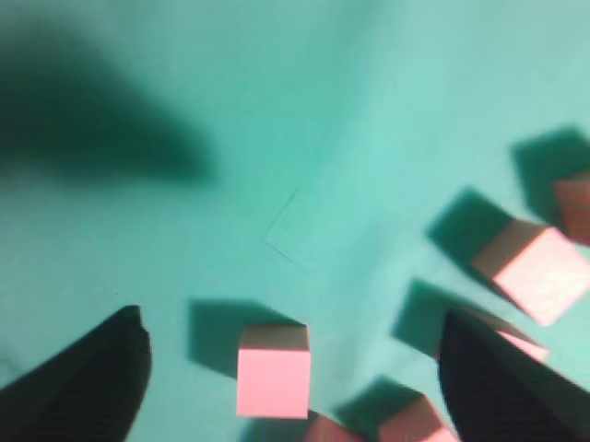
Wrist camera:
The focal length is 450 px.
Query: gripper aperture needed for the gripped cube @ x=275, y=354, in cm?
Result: 2.9 cm
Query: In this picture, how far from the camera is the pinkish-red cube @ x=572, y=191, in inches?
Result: 7.7 in
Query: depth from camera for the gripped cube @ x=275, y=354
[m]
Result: 0.183 m
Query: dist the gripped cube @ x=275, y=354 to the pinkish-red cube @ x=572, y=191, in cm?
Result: 14.4 cm
